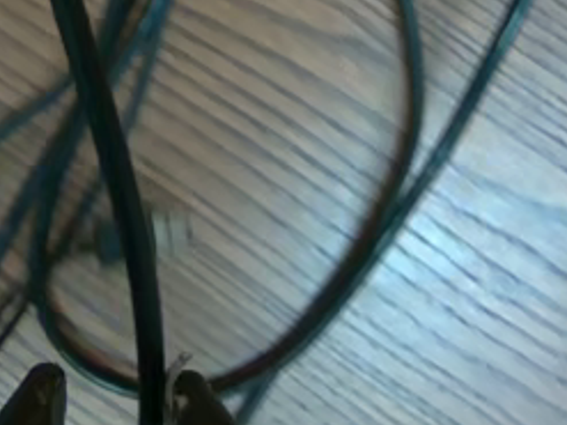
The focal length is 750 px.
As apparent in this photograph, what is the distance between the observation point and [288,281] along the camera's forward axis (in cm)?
24.9

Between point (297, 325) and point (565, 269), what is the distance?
84 millimetres

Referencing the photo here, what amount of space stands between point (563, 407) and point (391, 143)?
97 millimetres

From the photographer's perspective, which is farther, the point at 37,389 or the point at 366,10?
the point at 366,10

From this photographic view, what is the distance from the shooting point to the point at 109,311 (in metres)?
0.244

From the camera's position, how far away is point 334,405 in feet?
0.832

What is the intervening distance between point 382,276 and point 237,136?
64 millimetres

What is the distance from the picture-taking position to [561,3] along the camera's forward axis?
250 mm

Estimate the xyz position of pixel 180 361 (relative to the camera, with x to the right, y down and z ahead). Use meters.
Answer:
(-0.034, 0.048, 0.246)

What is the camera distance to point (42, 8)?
234 mm

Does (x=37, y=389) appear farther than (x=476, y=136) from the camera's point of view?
No

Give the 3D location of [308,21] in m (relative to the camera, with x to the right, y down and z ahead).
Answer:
(0.008, -0.061, 0.243)

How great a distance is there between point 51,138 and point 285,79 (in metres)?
0.079

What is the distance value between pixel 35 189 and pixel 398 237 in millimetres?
118

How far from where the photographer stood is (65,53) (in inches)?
9.27

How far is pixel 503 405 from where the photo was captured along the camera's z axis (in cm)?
25.8

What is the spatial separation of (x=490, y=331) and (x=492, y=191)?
4.4 centimetres

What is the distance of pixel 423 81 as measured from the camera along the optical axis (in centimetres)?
24.6

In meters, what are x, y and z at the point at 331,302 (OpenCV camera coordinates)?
(0.014, 0.028, 0.249)

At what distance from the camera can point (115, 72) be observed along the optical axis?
0.779ft

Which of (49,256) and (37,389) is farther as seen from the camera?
(49,256)
